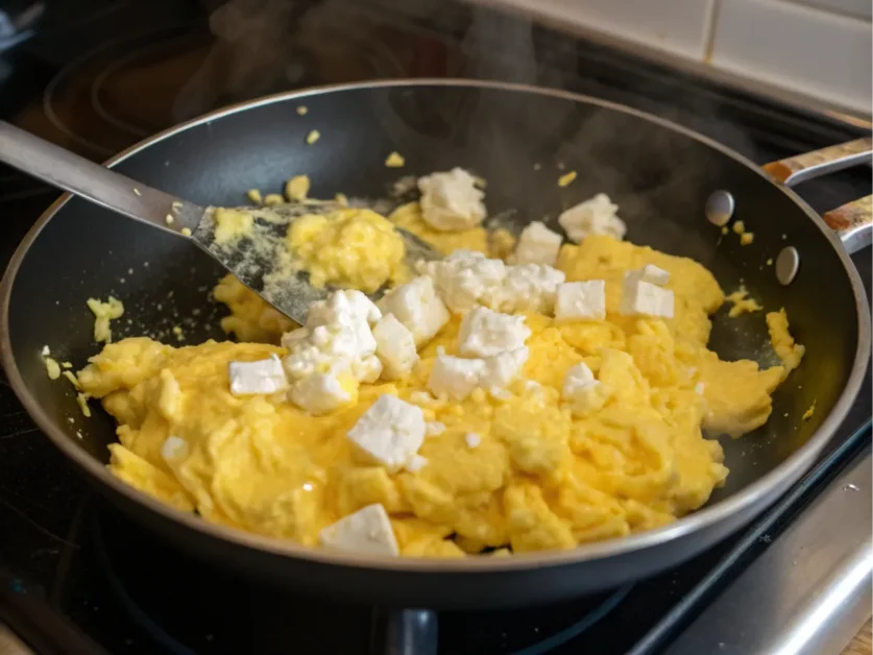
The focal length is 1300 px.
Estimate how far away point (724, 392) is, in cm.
43.3
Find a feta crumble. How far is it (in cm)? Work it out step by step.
Pixel: (362, 533)
Edges: (318, 535), (393, 531)
Span in pixels = √((393 − 318)² + (535 − 531)²) = 75 px
Actual span ≈ 2.1 cm
Depth = focal length × actual span ÷ span in pixels = 1300 × 2.1 ÷ 75 = 36.4 cm
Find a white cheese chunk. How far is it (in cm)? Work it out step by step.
Pixel: (493, 284)
Edges: (420, 271), (556, 290)
Span in pixels = √((556 − 420)² + (290 − 271)²) = 137 px
Actual span ≈ 4.8 cm
Depth = focal length × actual span ÷ span in pixels = 1300 × 4.8 ÷ 137 = 45.5 cm
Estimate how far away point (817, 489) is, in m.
0.405
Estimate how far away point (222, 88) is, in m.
0.589
